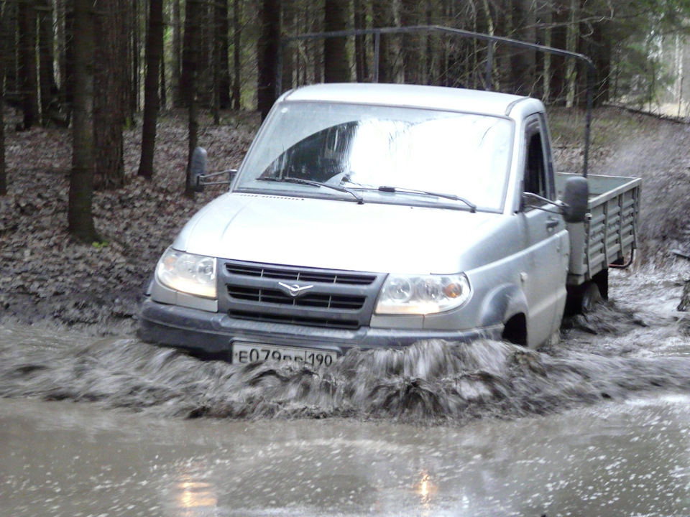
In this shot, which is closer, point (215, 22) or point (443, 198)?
point (443, 198)

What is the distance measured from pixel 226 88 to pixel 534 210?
5600cm

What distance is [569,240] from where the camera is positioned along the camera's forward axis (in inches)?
610

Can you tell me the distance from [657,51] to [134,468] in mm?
60460

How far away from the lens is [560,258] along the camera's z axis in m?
13.9

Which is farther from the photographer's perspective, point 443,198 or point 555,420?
point 443,198

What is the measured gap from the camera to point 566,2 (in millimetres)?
52367

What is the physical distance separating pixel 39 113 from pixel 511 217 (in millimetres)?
42214

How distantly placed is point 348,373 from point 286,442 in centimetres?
104

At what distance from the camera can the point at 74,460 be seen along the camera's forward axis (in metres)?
8.27

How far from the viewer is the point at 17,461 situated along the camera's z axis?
27.0 feet

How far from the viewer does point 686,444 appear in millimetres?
9393

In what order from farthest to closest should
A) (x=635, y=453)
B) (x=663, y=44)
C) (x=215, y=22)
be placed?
1. (x=663, y=44)
2. (x=215, y=22)
3. (x=635, y=453)

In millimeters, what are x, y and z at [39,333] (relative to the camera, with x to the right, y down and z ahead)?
(-2465, 605, 14926)

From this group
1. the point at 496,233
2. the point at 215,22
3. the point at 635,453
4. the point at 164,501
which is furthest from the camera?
the point at 215,22

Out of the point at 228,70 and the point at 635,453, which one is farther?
the point at 228,70

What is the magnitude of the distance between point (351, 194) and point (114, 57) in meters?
22.3

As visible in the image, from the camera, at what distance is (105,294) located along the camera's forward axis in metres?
18.5

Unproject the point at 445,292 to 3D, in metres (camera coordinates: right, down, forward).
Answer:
(0.55, 0.19, 10.10)

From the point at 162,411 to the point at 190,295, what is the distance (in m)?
0.97

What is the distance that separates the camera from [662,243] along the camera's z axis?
2783 cm

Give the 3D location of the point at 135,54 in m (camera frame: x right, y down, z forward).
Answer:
(-8.12, -7.90, 71.79)

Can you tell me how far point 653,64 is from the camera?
64545 millimetres
